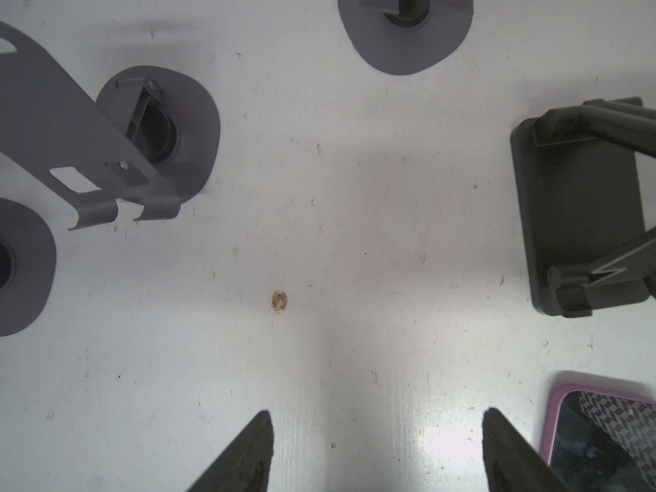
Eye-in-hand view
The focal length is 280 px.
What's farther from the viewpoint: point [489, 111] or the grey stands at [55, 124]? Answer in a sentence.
Ranking point [489, 111] and the grey stands at [55, 124] by depth, the farther comes out as point [489, 111].
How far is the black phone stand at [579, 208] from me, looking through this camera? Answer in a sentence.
Along the camera's viewing axis, the black phone stand at [579, 208] is 15.1 cm out.
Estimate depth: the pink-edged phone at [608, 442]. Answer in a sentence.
The pink-edged phone at [608, 442] has a depth from the camera of 13.8 cm.
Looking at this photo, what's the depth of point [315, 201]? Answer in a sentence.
As far as I can tell, point [315, 201] is 18.4 cm from the camera.
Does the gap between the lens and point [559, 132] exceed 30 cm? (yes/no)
no
